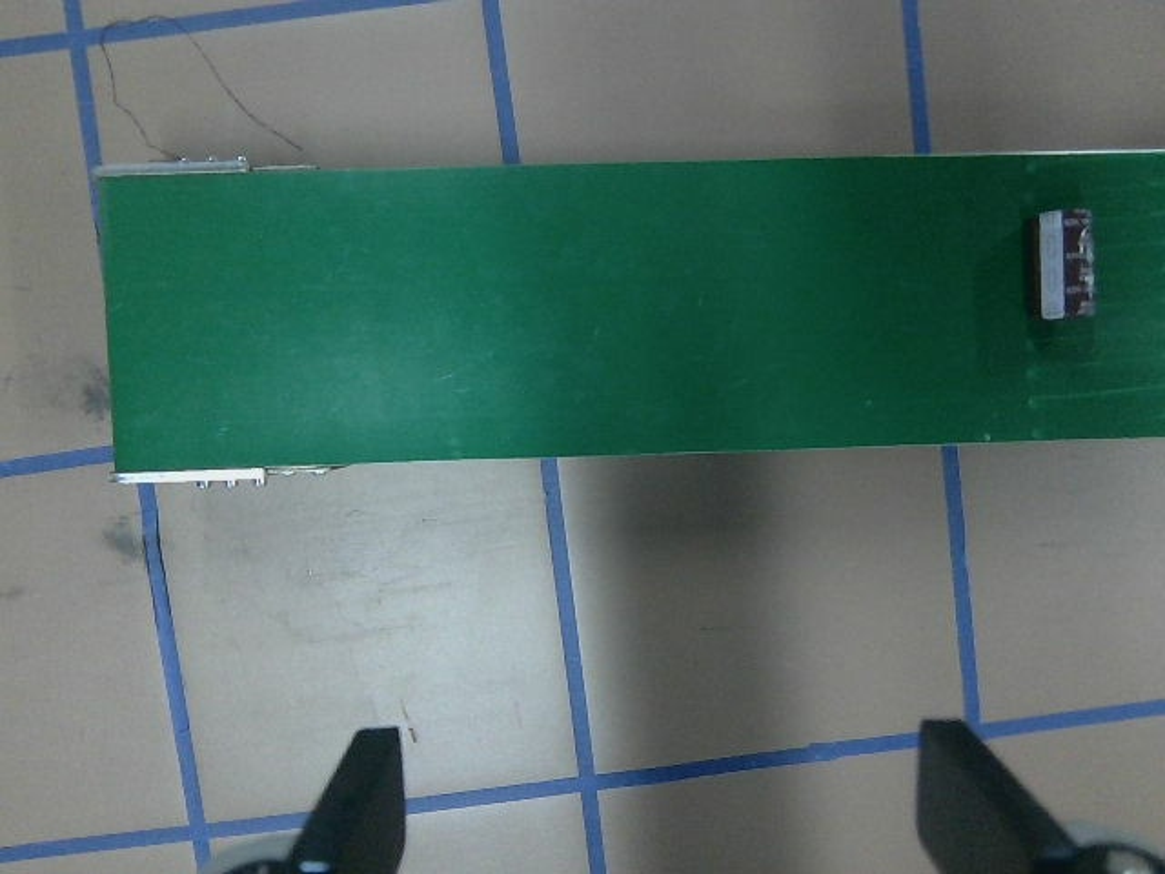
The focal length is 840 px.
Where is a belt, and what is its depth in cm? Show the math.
Location: (545, 308)
Endpoints: (631, 164), (640, 454)
Size in the image = √((640 - 631)² + (454 - 164)²) = 290 px
Actual size ≈ 15.0 cm
Distance from the camera = focal length · actual size / size in the image = 840 · 15.0 / 290 = 43.4 cm
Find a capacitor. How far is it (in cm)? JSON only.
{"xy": [1067, 264], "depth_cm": 42.4}
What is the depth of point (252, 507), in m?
0.51
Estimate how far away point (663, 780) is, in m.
0.52
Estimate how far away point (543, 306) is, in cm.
43.8
